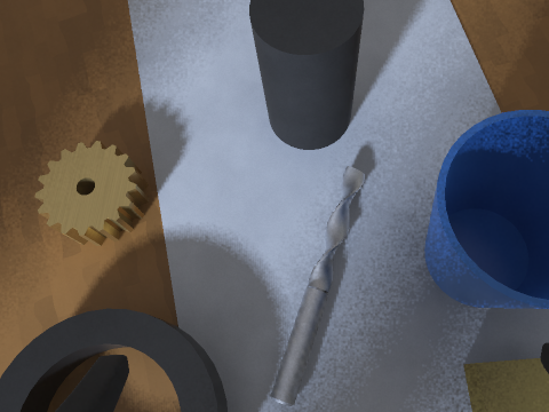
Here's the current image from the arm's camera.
the gear seen at (x=96, y=207) further than 6 inches from cam Answer: yes
What's the camera's distance to the cylinder seen at (x=308, y=66) (inches)? Answer: 8.2 inches
What's the camera's distance to the cup seen at (x=539, y=215) (inches)? Answer: 9.1 inches
So how far away from us is point (x=302, y=278) in this picture (inches)? Answer: 10.1 inches
Need to know if point (x=437, y=228) is further from the camera than point (x=539, y=347). Answer: no
how far away is point (x=402, y=365) from the camera in this shot
Report lengths in inches. Answer: 9.3 inches
